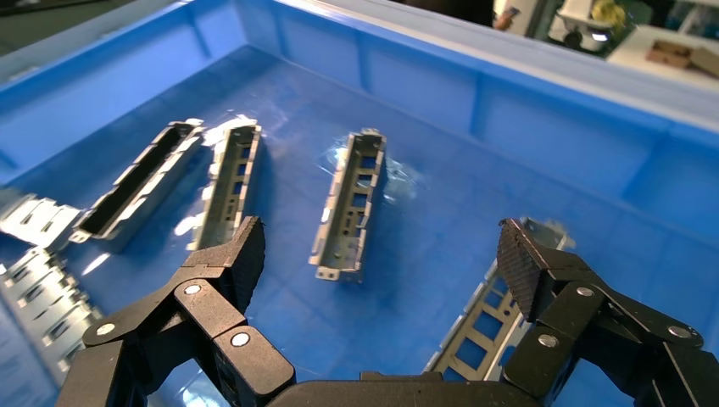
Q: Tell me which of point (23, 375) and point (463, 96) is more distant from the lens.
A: point (463, 96)
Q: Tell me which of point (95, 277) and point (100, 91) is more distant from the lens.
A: point (100, 91)
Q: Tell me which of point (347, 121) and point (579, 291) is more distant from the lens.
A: point (347, 121)
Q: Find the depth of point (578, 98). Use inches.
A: 9.0
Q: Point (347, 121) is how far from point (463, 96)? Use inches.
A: 4.2
